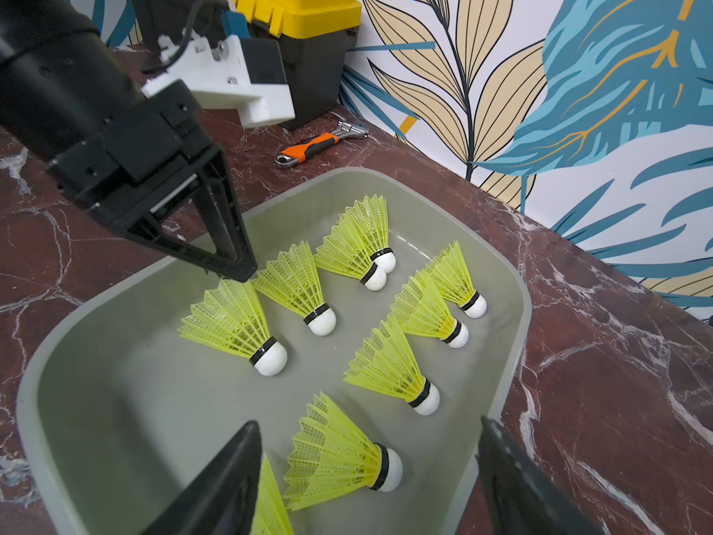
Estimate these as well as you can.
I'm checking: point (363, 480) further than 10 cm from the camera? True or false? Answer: true
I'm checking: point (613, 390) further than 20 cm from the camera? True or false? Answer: true
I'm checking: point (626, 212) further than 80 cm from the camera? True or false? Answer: false
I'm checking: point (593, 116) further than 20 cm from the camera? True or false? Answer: true
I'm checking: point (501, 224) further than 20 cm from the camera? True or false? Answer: true
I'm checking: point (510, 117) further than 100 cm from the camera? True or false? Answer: false
